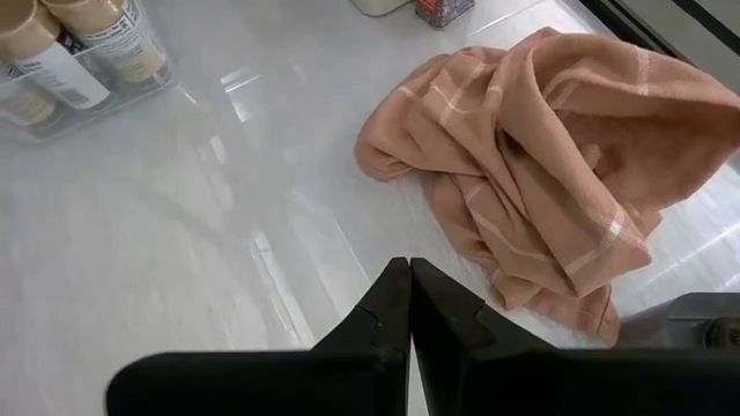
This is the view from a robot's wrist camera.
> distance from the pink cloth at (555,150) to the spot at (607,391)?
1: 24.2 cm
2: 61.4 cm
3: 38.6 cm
1
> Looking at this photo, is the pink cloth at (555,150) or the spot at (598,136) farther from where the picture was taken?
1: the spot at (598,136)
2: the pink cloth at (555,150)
1
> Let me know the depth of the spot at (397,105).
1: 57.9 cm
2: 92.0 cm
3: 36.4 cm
3
